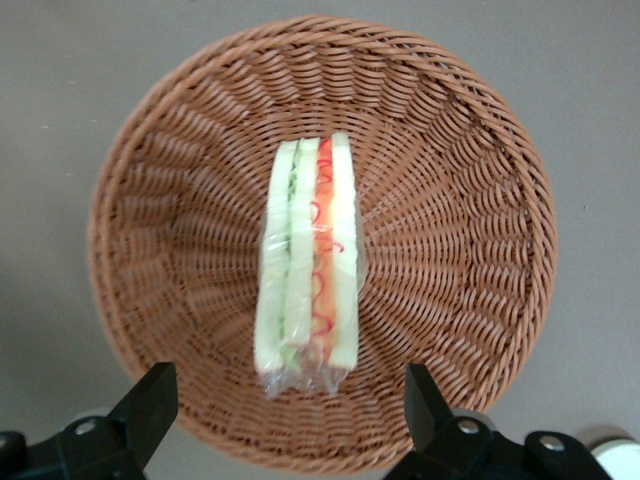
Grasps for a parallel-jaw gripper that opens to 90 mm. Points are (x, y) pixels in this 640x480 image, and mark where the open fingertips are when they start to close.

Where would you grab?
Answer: [[239, 251], [380, 252]]

